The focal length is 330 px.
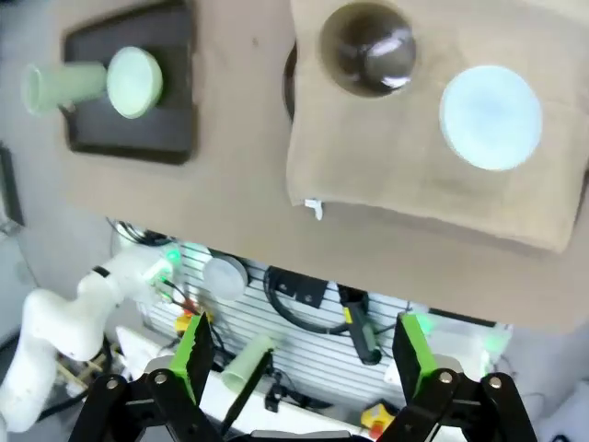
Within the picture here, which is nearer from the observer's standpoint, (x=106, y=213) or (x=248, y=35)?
(x=248, y=35)

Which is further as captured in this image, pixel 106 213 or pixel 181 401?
pixel 106 213

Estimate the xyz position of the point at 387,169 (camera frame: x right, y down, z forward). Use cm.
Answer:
(11.8, -7.4, 41.3)

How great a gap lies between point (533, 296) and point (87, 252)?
9.792 feet

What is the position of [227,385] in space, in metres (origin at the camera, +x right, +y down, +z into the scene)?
(-0.170, 0.394, 0.761)

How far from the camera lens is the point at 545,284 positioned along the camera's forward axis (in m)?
0.394

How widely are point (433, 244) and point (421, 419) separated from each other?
40.1cm

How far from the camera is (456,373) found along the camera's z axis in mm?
94

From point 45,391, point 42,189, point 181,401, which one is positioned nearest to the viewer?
point 181,401

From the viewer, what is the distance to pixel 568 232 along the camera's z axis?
332mm

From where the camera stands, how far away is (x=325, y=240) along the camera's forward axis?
50.7 centimetres

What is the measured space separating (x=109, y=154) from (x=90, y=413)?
24.57 inches

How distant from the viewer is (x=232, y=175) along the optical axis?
1.714ft

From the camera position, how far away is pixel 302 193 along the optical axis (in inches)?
18.38

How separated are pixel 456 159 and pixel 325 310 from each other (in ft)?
1.571

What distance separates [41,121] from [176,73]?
8.561 feet

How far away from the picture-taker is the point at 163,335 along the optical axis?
1047 millimetres

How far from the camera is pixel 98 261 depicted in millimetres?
2454

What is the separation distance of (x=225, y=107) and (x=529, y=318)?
1.902ft

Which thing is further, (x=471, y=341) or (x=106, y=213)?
(x=106, y=213)

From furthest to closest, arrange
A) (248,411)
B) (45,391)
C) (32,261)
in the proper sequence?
(32,261)
(248,411)
(45,391)

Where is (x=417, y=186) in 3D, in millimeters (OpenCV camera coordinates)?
(155, -52, 405)

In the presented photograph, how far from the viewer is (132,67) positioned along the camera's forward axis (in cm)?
44.8
